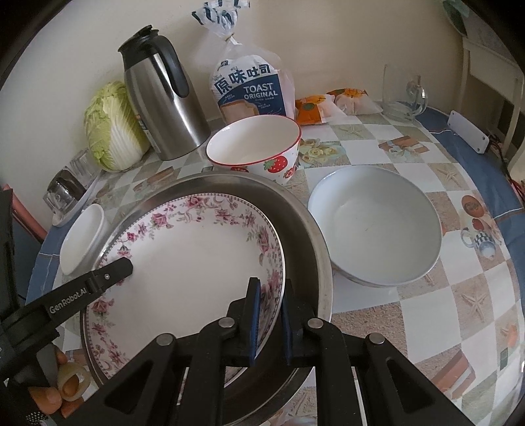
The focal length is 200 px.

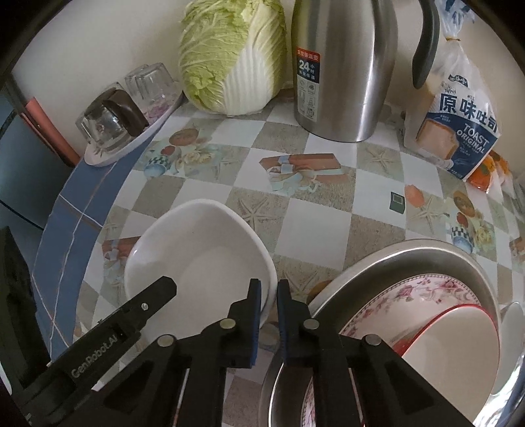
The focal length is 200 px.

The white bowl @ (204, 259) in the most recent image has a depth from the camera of 0.180 metres.
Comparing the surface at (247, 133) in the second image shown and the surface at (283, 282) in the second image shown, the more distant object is the surface at (247, 133) in the second image shown.
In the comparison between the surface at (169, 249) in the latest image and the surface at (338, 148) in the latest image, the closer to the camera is the surface at (169, 249) in the latest image.
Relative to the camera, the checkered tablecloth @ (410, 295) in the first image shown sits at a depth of 0.143 metres.
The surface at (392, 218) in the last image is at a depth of 0.188 metres.
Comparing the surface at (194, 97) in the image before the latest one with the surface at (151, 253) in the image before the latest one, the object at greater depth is the surface at (194, 97) in the image before the latest one.
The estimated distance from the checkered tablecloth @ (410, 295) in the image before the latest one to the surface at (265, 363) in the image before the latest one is 0.143 metres.
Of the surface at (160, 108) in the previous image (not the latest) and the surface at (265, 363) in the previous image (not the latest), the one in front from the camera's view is the surface at (265, 363) in the previous image (not the latest).
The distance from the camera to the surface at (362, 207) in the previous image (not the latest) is 0.175 metres.
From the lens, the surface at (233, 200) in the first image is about 0.172 metres away.
